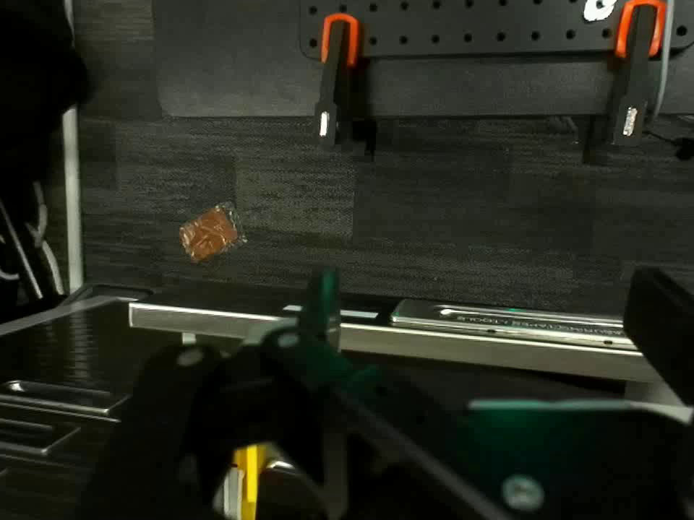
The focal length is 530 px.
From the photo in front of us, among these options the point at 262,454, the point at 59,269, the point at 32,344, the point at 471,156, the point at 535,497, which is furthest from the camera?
the point at 59,269

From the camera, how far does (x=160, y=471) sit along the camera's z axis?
80mm

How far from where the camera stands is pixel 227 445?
0.379ft

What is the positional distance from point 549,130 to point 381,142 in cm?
38.4

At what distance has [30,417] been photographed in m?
0.710

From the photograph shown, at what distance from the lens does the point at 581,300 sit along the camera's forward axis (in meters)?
1.146

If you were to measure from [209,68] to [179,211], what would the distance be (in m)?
1.022

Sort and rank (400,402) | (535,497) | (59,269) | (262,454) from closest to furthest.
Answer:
(535,497)
(400,402)
(262,454)
(59,269)

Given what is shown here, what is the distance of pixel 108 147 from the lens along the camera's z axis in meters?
1.543

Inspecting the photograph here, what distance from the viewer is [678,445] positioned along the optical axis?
72 millimetres

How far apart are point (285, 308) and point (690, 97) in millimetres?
349

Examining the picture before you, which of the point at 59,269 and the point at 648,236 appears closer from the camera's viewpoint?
the point at 648,236

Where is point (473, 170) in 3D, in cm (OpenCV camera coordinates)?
(28.8, -20.4, 119.2)

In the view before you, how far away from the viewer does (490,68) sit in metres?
0.433

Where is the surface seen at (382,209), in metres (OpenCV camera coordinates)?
(0.086, -0.124, 1.285)

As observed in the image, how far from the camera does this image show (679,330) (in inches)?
5.02

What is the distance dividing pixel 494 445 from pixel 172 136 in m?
1.517

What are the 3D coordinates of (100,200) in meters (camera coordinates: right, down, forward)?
(-0.699, -0.170, 1.574)

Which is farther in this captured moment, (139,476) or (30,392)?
(30,392)

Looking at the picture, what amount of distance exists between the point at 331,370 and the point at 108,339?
1027 millimetres

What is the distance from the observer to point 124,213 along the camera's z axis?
1.551 m

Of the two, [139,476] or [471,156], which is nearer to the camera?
[139,476]

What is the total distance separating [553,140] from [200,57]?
83.9 centimetres
